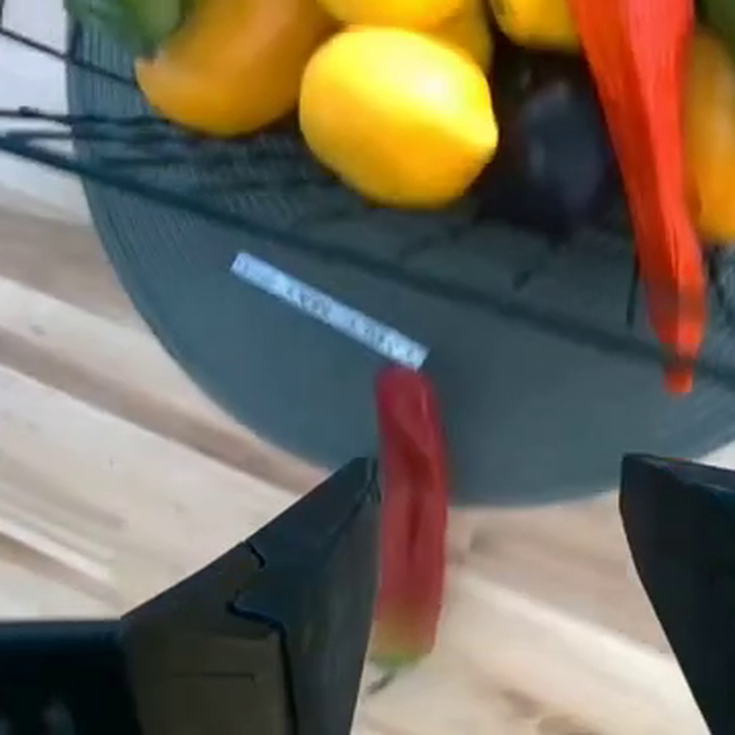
The side offset from the fingertips to the thin red chili at (646, 164) works out to 49 mm right.
As far as I can tell, the thin red chili at (646, 164) is 194 mm from the camera.
The TCP, moving up or down in the tool frame to center on the thin red chili at (646, 164), needs to go 44 mm up.
